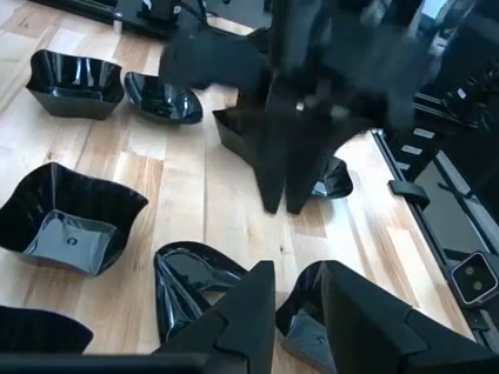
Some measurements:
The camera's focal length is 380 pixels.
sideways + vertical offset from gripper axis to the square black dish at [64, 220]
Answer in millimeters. Shift 175 mm to the left and 55 mm down.
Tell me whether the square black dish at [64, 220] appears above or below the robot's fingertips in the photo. The square black dish at [64, 220] appears above the robot's fingertips in the photo.
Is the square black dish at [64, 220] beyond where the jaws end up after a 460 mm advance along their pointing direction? No
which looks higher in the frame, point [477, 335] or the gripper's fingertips In the frame, the gripper's fingertips appear higher than point [477, 335].
